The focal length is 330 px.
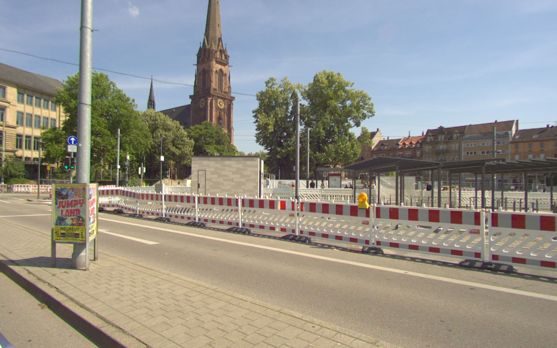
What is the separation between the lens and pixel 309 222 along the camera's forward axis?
1463 cm

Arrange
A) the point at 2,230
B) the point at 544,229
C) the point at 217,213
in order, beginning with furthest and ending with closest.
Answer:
the point at 217,213 → the point at 2,230 → the point at 544,229

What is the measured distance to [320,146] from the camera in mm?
54804

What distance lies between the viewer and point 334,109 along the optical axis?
61023mm

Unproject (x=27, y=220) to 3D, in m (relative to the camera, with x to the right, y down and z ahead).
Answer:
(-9.76, 1.75, 12.33)

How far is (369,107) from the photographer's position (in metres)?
57.3

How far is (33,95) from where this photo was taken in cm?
6425

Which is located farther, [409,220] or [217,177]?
[217,177]

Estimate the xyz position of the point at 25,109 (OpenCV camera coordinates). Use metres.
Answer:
(-50.02, -12.44, 62.72)

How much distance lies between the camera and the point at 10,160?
2335 inches

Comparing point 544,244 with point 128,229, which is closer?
point 544,244

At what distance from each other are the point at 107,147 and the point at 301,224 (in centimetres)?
5116

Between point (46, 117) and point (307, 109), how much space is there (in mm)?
54640

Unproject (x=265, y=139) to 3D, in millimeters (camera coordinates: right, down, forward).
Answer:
(-2222, -5809, 57593)

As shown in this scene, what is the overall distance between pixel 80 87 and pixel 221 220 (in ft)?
29.9

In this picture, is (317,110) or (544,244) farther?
(317,110)

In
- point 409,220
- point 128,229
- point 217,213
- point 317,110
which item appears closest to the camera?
point 409,220

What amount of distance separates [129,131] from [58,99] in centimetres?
1329

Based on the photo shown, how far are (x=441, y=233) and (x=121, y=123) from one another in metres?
57.9

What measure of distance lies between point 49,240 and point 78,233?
6.41ft

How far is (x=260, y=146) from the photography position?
5964cm

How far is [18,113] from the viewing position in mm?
61212

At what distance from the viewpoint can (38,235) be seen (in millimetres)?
7810
